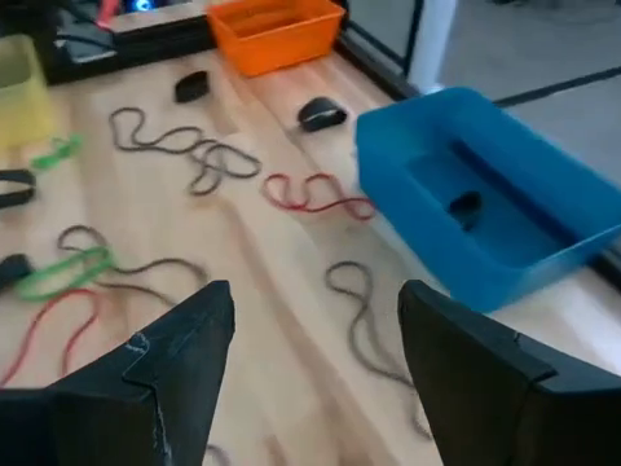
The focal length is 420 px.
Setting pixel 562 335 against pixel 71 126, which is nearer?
pixel 562 335

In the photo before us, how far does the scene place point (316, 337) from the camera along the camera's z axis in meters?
0.30

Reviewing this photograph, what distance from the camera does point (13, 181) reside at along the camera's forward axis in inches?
15.48

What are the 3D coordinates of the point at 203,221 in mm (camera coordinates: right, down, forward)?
(-94, -10, 364)

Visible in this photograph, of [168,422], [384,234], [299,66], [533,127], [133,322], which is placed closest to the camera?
[168,422]

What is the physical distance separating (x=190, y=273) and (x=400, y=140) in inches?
8.93

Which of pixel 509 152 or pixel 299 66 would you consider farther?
pixel 299 66

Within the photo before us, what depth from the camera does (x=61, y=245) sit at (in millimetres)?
343

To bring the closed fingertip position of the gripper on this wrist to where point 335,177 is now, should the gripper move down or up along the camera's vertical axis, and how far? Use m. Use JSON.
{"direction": "up", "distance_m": 0.070}

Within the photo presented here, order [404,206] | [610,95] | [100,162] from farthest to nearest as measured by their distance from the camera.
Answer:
[610,95] → [100,162] → [404,206]

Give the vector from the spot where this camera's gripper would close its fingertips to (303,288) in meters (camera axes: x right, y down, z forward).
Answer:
(-0.009, 0.024, 0.213)

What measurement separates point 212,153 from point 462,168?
24.7 centimetres

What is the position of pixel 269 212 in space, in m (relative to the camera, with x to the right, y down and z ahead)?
(-0.037, -0.018, 0.374)

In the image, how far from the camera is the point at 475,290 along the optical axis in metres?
0.29

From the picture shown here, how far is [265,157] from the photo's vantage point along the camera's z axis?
1.392 feet

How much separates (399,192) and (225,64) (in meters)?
0.35

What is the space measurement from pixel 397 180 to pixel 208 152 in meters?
0.20

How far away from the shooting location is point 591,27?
2.54 m

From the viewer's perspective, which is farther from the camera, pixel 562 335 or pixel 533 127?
pixel 533 127

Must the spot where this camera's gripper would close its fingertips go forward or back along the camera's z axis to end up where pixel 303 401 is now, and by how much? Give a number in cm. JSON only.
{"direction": "forward", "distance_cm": 15.7}

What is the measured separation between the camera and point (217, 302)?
0.293ft

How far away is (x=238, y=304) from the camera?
0.31 meters

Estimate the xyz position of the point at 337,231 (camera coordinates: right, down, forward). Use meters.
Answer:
(0.022, -0.002, 0.362)

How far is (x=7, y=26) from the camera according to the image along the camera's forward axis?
462 mm

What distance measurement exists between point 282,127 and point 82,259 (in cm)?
24.3

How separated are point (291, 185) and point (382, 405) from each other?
0.690ft

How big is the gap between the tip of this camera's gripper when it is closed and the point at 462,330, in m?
0.04
